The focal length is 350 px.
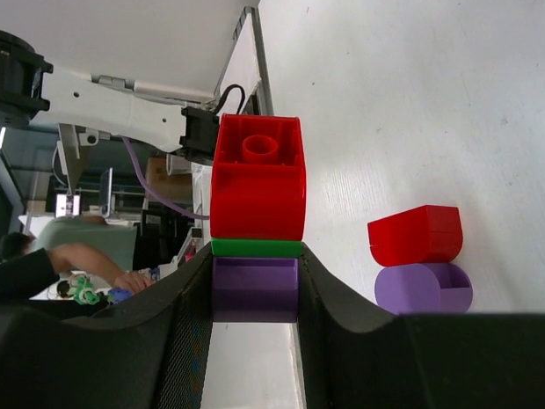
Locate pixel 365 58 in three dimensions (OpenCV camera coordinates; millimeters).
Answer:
(96, -151, 358)

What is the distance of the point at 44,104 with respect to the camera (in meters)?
0.407

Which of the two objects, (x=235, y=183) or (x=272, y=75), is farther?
(x=272, y=75)

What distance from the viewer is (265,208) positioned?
0.115 metres

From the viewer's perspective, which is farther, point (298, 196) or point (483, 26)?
point (483, 26)

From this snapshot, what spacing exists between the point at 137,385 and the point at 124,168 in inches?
220.23

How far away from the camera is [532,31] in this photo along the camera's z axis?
209 millimetres

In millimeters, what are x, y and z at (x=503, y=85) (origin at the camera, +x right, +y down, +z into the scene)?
(150, -77, 222)

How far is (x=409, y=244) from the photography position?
0.806 ft

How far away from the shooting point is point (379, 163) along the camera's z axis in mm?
328

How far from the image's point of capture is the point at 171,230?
2.344 m

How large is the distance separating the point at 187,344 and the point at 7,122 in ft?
1.487

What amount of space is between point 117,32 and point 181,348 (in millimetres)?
863

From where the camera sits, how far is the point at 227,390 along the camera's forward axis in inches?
27.97

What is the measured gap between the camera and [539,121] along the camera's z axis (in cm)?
20.1

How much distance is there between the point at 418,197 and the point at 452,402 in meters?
0.272

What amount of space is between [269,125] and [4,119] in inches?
16.07

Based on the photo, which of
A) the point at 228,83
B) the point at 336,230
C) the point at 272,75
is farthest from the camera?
the point at 228,83

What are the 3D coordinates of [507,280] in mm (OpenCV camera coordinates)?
(146, 47, 211)

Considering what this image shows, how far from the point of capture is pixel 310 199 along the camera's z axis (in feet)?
1.449

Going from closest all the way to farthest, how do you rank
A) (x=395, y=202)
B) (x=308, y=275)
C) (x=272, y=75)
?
(x=308, y=275)
(x=395, y=202)
(x=272, y=75)

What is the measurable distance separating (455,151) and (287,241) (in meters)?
0.190

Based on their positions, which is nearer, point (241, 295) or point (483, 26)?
point (241, 295)
